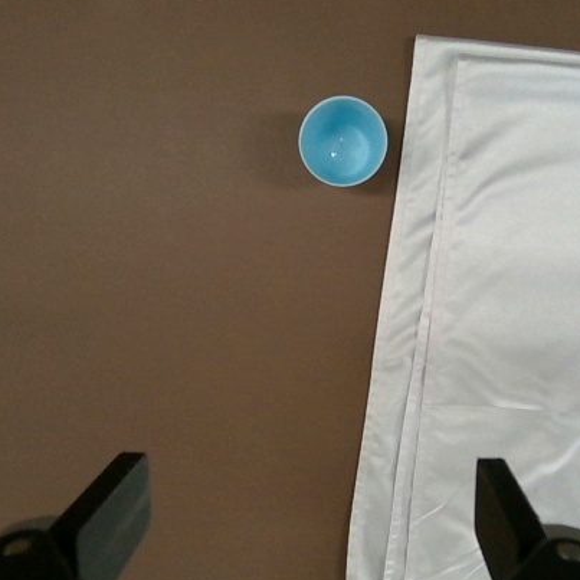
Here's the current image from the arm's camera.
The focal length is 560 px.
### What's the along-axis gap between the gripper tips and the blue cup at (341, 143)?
Around 41.1 cm

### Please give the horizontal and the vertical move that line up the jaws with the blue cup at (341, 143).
0.3 cm right, then 15.7 cm up

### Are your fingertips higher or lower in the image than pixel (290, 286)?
Lower

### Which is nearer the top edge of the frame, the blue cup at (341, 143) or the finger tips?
The blue cup at (341, 143)

